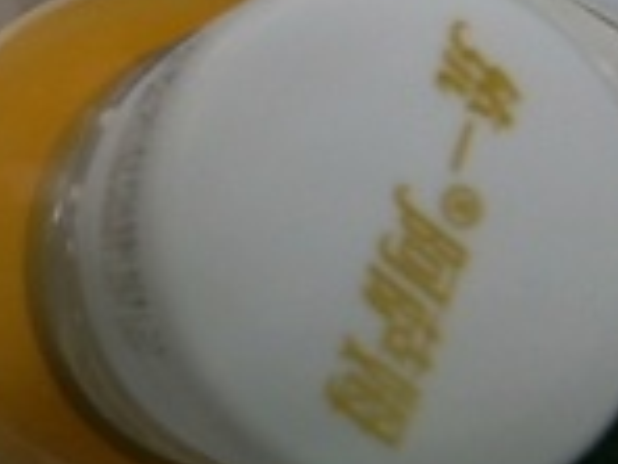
At what distance from the camera does the surface at <210, 432> appear? A rough figure will do.
Looks like 54 millimetres.

Give me the direct distance from the surface at <265, 60> to the surface at <302, 252>. A rough figure will do.
I'd say 11 millimetres.

Depth to the surface at <361, 294>, please. A rough figure will do.
52 millimetres, roughly.

please estimate depth for the surface at <382, 156>
A rough figure will do.
Close to 52 millimetres.

What's the depth of the surface at <43, 344> in this frame? A rough figure will do.
Depth: 70 millimetres.

i need the depth for the surface at <302, 252>
A rough figure will do.
51 millimetres.

Where along the depth axis is the surface at <265, 60>, counting from the camera? A rough figure will do.
I'd say 50 millimetres.

Distance between the surface at <382, 156> and the surface at <361, 294> please
A rough figure will do.
That's roughly 8 millimetres.

